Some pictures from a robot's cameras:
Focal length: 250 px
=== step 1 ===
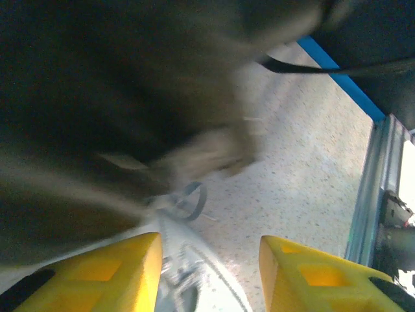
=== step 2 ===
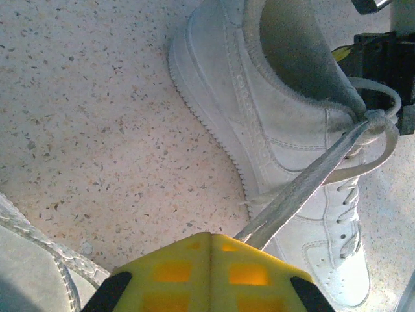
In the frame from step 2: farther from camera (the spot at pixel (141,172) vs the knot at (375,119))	The spot at pixel (141,172)
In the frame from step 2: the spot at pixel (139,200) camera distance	17.9 centimetres
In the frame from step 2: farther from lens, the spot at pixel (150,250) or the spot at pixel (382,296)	The spot at pixel (382,296)
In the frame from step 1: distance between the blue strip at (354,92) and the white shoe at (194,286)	56.5 centimetres
